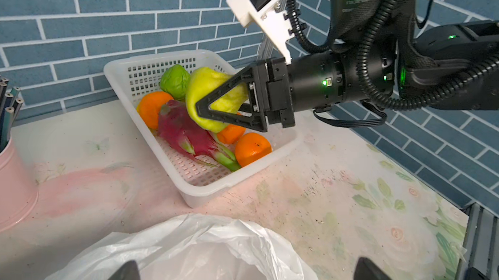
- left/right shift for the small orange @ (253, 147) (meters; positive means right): 0.020
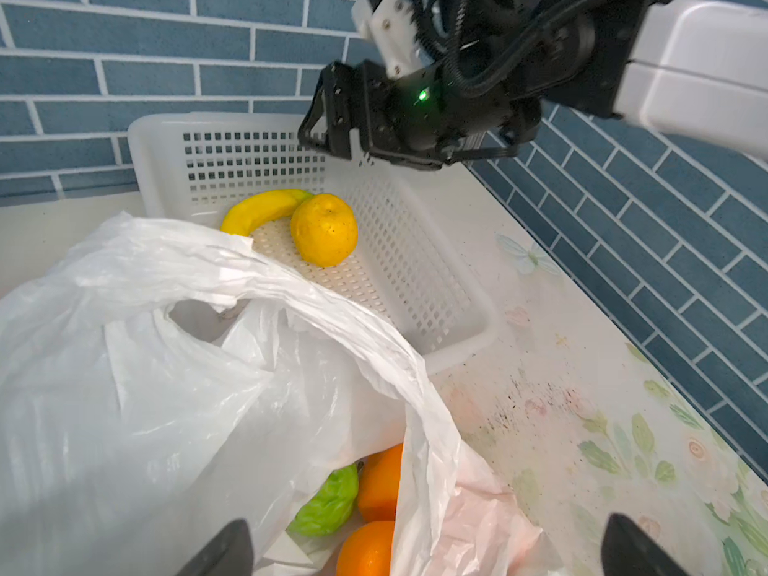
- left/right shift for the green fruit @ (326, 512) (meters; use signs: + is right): -0.070
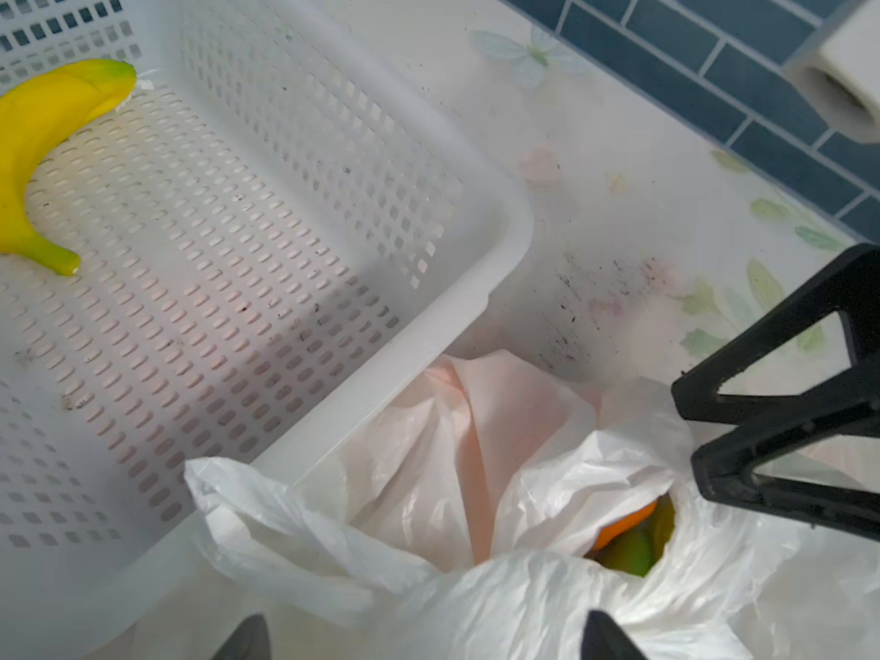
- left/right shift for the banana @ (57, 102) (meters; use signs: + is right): -0.227
